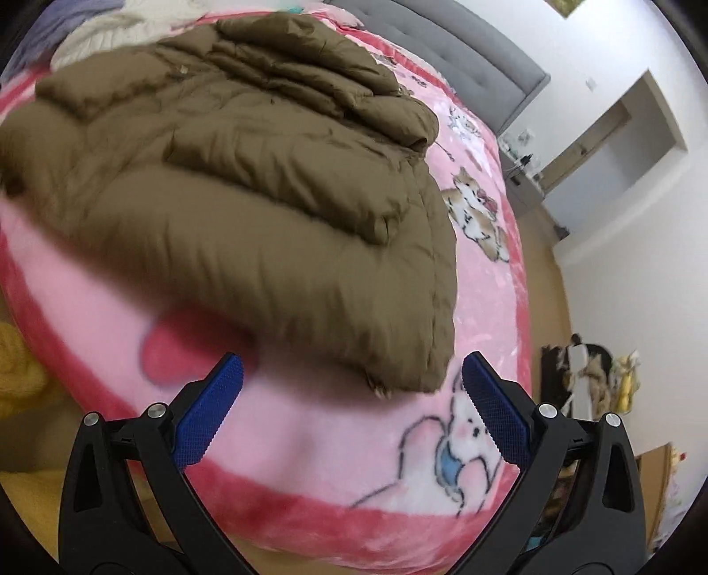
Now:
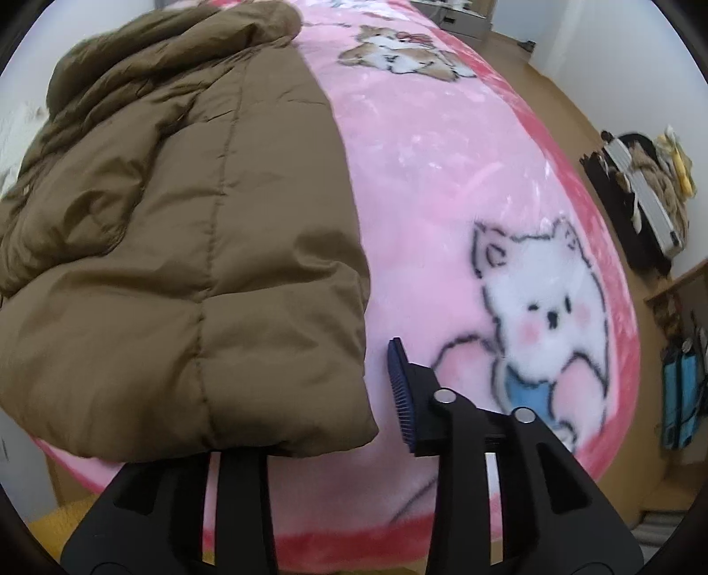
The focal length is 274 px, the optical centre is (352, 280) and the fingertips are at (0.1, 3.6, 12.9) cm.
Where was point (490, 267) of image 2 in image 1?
[460, 389]
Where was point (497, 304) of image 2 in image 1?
[455, 408]
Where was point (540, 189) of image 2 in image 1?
[504, 361]
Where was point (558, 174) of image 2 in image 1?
[518, 357]
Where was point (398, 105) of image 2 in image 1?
[460, 268]
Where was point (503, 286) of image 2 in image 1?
[461, 401]
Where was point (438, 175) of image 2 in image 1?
[458, 326]
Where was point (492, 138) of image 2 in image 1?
[495, 316]
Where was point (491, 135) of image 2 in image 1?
[495, 314]
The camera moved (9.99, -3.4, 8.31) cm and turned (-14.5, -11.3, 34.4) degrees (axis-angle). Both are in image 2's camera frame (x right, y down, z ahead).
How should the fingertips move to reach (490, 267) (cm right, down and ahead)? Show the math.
In image 1: (460, 389)
Lens distortion: too large to triangulate
Estimated depth ≈ 14.5 cm
Right of the camera ≈ 8.0 cm
Down from the camera ≈ -0.8 cm
Offset = (right, down, depth) − fingertips = (8.0, -0.8, 14.5) − (0.1, 3.6, 12.9) = (7.9, -4.4, 1.6) cm
If I closed now, would that point be between the fingertips? no
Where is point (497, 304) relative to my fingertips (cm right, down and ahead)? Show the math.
In image 1: (455, 408)
Lens distortion: too large to triangulate
Estimated depth ≈ 13.6 cm
Right of the camera ≈ 8.0 cm
Down from the camera ≈ 1.3 cm
Offset = (right, down, depth) − fingertips = (8.0, 1.3, 13.6) − (0.1, 3.6, 12.9) = (7.9, -2.3, 0.7) cm
If I closed now, would that point be between the fingertips? no
